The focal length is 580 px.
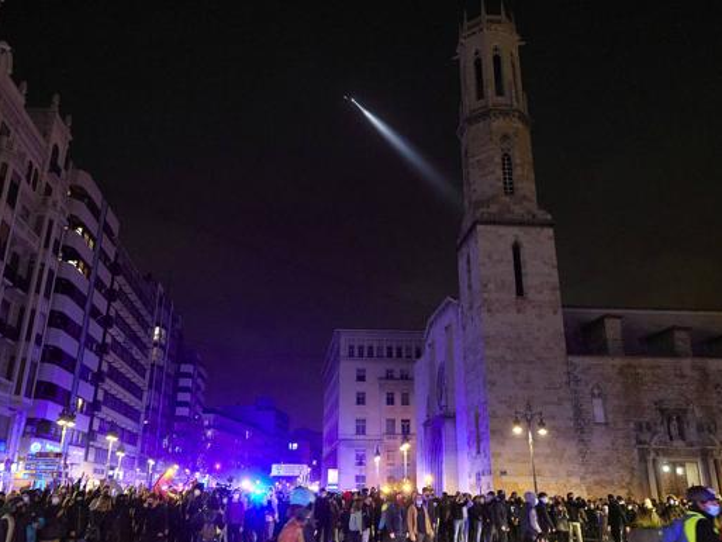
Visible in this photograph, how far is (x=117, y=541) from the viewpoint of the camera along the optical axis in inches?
672

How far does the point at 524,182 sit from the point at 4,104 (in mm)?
32785

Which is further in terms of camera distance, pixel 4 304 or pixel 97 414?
pixel 97 414

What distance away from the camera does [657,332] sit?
43.1 metres

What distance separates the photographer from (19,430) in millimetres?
35566

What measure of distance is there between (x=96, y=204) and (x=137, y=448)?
34481 millimetres

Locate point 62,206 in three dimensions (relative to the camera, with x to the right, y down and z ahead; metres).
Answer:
(-21.74, -4.72, 41.99)

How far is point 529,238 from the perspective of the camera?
39011 mm

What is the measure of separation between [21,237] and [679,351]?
4300 centimetres

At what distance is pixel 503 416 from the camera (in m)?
35.0

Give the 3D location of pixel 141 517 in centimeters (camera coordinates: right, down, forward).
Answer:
(-720, 808, 1898)

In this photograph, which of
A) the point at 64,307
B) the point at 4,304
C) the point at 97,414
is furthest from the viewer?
the point at 97,414

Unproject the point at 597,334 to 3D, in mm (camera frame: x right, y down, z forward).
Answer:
(16601, 4447, 41614)

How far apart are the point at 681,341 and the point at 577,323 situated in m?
6.79

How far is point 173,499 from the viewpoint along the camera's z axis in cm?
2090

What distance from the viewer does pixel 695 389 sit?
125 ft

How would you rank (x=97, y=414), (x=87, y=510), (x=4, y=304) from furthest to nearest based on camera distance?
(x=97, y=414), (x=4, y=304), (x=87, y=510)

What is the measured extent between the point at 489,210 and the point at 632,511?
21370 mm

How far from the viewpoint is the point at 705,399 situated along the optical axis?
38.0 meters

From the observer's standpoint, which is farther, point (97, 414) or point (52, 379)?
point (97, 414)

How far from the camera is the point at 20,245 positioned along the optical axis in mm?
35690

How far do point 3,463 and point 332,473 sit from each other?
42734mm

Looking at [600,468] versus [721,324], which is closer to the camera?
[600,468]
